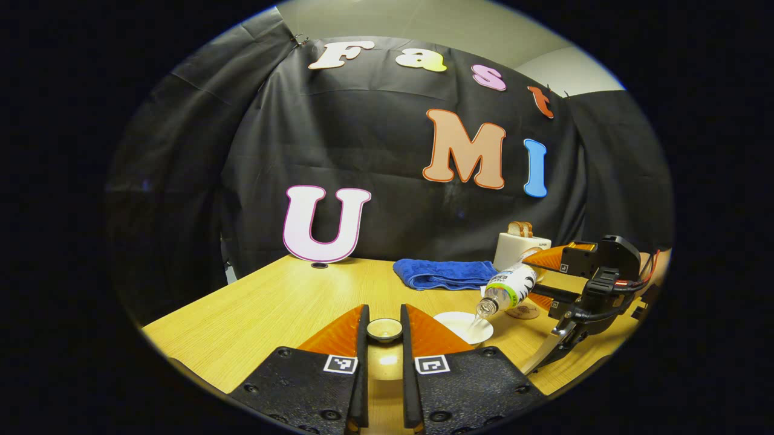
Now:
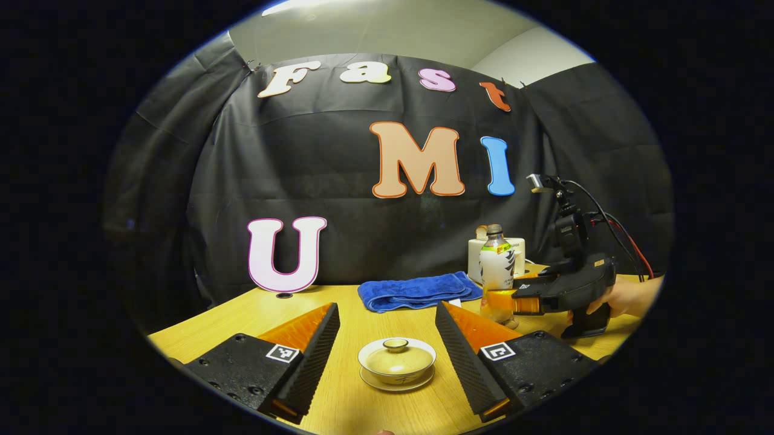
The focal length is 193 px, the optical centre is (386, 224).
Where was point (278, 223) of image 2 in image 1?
[321, 192]
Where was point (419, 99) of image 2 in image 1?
[472, 93]
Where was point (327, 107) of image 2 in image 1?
[383, 86]
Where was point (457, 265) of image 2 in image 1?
[485, 254]
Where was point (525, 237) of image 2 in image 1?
[551, 238]
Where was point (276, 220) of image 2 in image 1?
[319, 188]
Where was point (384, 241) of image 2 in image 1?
[423, 223]
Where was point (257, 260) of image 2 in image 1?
[294, 227]
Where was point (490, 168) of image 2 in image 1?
[529, 169]
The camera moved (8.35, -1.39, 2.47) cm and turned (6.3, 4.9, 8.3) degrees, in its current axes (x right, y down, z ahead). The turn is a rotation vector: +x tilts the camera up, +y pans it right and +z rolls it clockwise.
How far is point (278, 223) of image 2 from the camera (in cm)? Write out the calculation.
Match in image 1: (321, 192)
Lens distortion: too large to triangulate
Estimated depth ≈ 58.8 cm
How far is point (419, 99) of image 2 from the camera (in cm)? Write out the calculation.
Match in image 1: (472, 93)
Lens distortion: too large to triangulate
Estimated depth ≈ 63.5 cm
